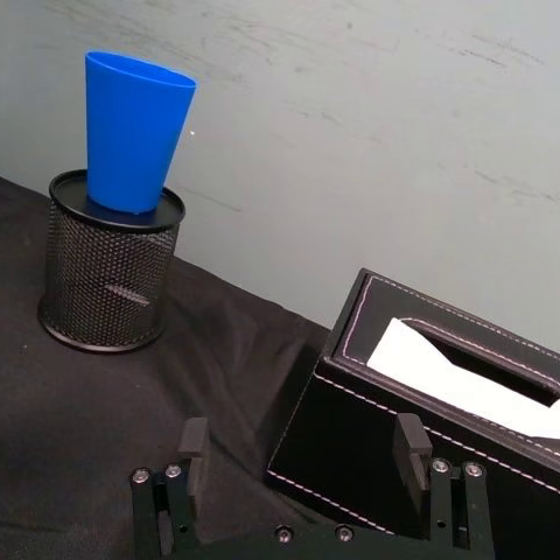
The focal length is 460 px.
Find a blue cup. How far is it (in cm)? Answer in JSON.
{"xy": [138, 99], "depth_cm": 24.2}
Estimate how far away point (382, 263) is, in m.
0.693
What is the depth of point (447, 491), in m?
0.130
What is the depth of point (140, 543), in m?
0.117
